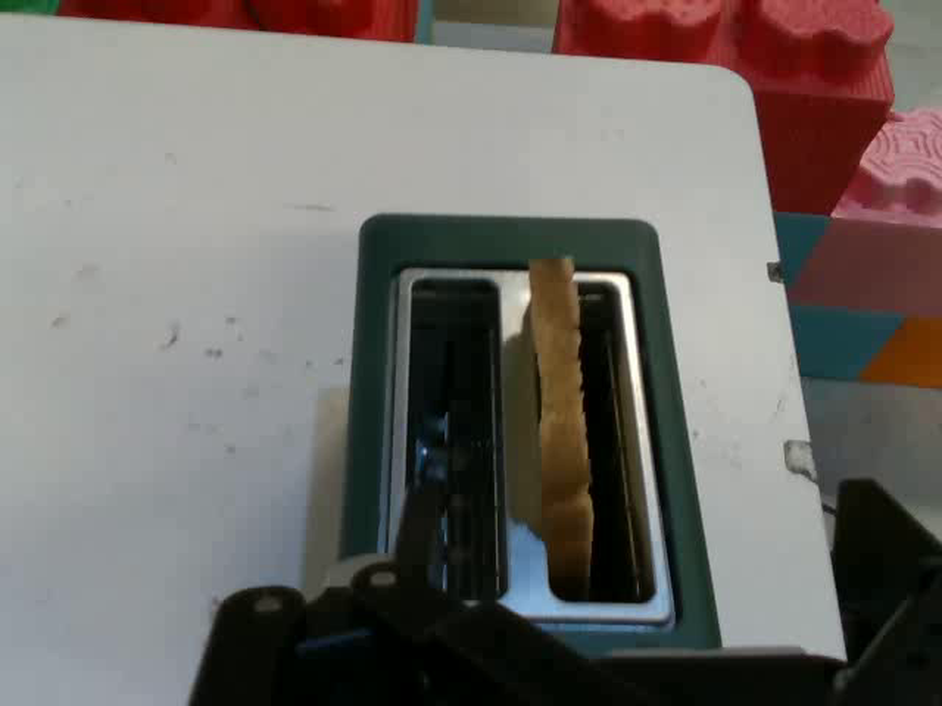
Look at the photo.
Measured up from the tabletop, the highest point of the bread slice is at 0.21 meters.
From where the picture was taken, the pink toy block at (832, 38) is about 0.77 meters away.
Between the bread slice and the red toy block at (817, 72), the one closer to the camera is the bread slice.
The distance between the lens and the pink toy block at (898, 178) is 0.90 meters.
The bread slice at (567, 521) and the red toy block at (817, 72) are 0.65 meters apart.
